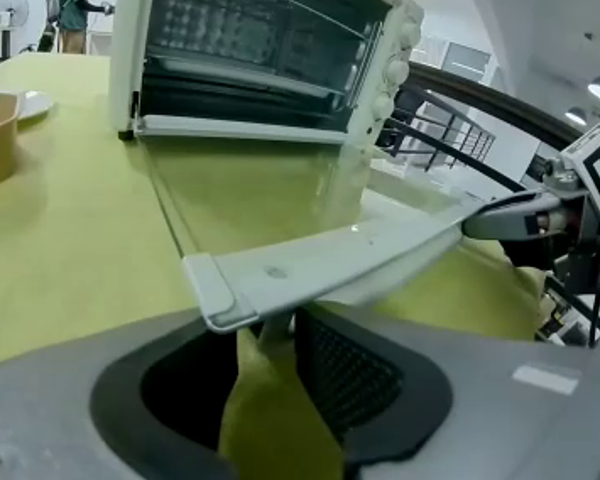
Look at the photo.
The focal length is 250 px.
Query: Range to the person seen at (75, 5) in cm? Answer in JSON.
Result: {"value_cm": 115.4}
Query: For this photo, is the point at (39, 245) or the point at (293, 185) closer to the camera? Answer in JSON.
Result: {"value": "point at (39, 245)"}
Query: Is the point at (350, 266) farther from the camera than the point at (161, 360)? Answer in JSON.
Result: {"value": true}
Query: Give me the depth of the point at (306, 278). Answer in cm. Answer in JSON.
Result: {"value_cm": 11.5}
